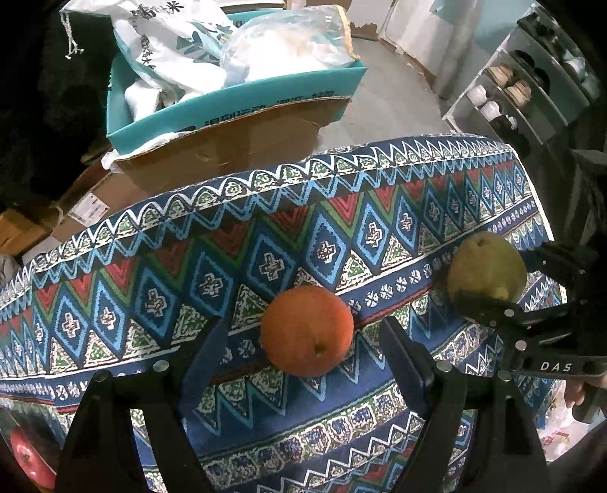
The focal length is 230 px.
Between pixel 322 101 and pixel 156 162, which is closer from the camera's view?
pixel 156 162

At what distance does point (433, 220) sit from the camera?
0.565 ft

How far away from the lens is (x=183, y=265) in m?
0.119

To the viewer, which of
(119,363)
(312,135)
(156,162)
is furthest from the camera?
(312,135)

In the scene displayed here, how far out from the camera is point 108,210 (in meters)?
0.371

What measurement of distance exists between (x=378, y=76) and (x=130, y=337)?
1.262 meters

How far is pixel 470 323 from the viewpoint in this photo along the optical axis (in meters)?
0.164

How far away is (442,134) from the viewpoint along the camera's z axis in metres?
0.190

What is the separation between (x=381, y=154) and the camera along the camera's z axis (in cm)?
15.3

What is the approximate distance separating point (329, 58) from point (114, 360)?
39.4 centimetres

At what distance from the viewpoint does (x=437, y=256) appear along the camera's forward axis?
16.9 centimetres

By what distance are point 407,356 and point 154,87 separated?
0.386 m

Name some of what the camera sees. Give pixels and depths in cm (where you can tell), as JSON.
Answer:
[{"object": "orange", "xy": [306, 331], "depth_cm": 9.7}, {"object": "patterned tablecloth", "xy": [152, 288], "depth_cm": 11.3}, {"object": "red apple", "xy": [27, 455]}, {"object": "cardboard box", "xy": [235, 140], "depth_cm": 27.6}]

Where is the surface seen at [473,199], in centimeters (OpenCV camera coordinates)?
(18.0, -5.9, 19.0)

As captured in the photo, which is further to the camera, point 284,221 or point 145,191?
point 145,191

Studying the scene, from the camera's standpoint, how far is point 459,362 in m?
0.154

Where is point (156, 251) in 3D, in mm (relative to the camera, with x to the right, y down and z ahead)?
(-83, -3, 115)

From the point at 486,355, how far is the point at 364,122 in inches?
30.54
